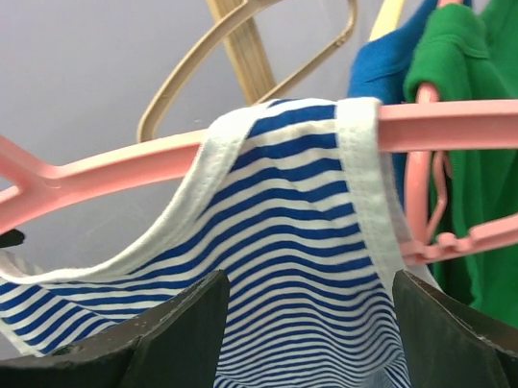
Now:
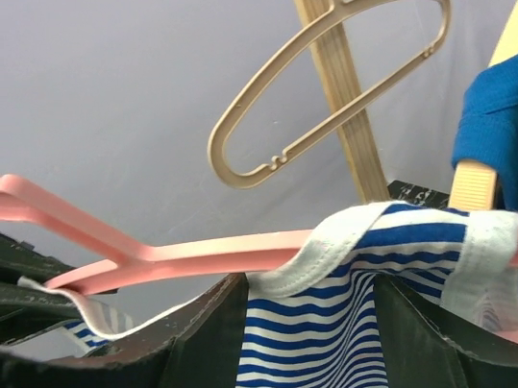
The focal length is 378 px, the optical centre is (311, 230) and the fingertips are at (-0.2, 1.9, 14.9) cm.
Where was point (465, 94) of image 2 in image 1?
[351, 67]
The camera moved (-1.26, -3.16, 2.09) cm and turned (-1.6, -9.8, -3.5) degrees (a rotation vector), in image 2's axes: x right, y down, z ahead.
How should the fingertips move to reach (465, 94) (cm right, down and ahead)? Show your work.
In image 1: (351, 67)
Lens distortion: small
Without the rotation = (351, 67) rotated by (1.6, 9.8, 3.5) degrees = (430, 53)
Shift in y = 53 − 94 = -41 px
Pixels from centre = 53 − 230 = -177 px
Depth = (focal length × move down − pixels from centre × move ahead) ÷ shift = (378 × (-3.16) − (-177) × 2.09) ÷ (-41) = (-1194.48 − (-369.93)) ÷ (-41) = -824.55 ÷ (-41) = 20.1 cm
Right of the camera ≈ 8.3 cm
Down from the camera ≈ -7.3 cm
From the fingertips = (right, down, depth) − fingertips = (8.3, -7.3, 20.1) − (-0.2, 1.9, 14.9) = (8.5, -9.2, 5.2) cm
Between the fingers? no
